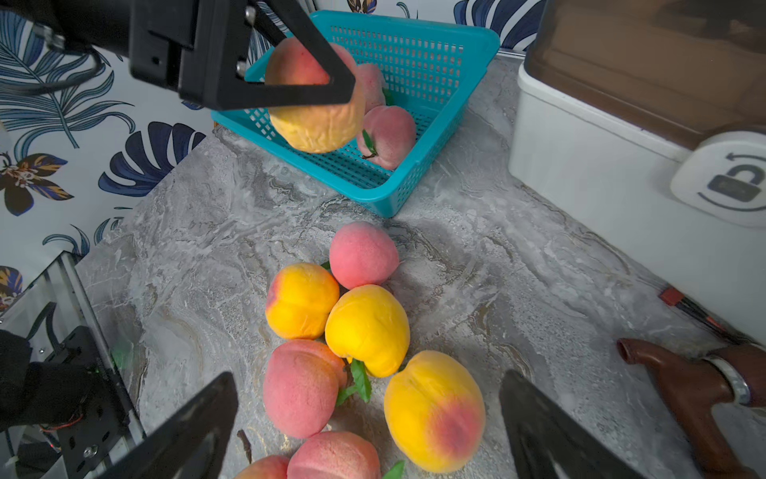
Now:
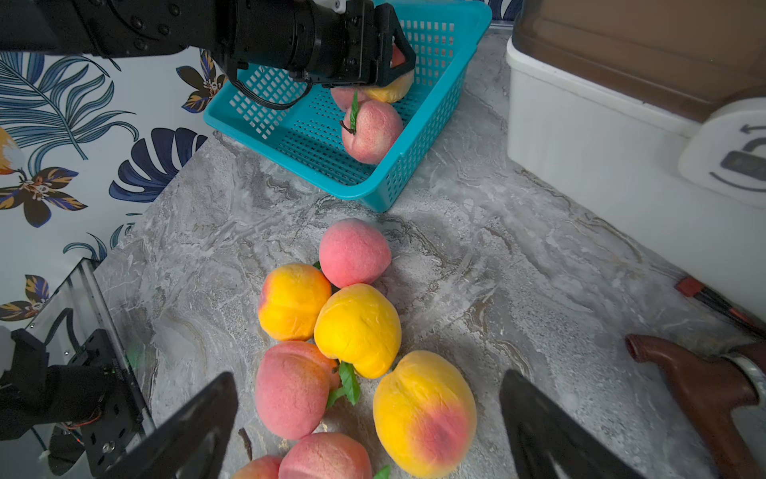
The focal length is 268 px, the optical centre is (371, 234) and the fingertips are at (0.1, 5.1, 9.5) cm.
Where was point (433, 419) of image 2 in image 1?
[448, 414]
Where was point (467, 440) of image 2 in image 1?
[478, 435]
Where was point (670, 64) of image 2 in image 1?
[666, 98]
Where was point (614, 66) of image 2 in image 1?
[617, 96]
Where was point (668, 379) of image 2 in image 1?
[656, 379]
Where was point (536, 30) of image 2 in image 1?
[546, 59]
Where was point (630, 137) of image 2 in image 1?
[627, 160]
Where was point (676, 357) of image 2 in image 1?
[664, 359]
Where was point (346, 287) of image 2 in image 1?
[357, 287]
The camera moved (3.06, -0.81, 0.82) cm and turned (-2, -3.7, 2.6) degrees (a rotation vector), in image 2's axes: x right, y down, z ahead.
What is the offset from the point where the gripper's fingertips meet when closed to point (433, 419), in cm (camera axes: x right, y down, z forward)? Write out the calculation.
Same point in image 1: (448, 414)
Lens distortion: small
Corrected for the turn = (448, 414) rotated by (2, 3.7, -2.6) degrees = (473, 400)
Shift in x = 473 − 433 = 40 px
Pixels from centre = 473 − 371 = 102 px
Depth = (focal length × move right − pixels from centre × move ahead) / shift = (268 × 3.06 − 102 × 0.82) / 40 = (820.08 − 83.64) / 40 = 736.44 / 40 = 18.4 cm
Right of the camera ≈ 4.3 cm
Down from the camera ≈ 11.9 cm
From the fingertips = (right, down, depth) − fingertips = (4.3, 11.9, 18.4) − (0.1, 5.1, 9.5) = (4.2, 6.8, 8.9) cm
Would the fingertips close on that exact spot? no
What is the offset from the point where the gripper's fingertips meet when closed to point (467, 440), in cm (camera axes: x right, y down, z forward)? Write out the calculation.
Same point in image 1: (478, 435)
Lens distortion: small
Corrected for the turn = (478, 435) rotated by (2, 3.7, -2.6) degrees = (505, 421)
Shift in x = 505 − 467 = 38 px
Pixels from centre = 505 − 371 = 134 px
Depth = (focal length × move right − pixels from centre × move ahead) / shift = (268 × 3.06 − 134 × 0.82) / 38 = (820.08 − 109.88) / 38 = 710.2 / 38 = 18.7 cm
Right of the camera ≈ 6.7 cm
Down from the camera ≈ 13.4 cm
From the fingertips = (right, down, depth) − fingertips = (6.7, 13.4, 18.7) − (0.1, 5.1, 9.5) = (6.6, 8.3, 9.2) cm
Would the fingertips close on that exact spot? no
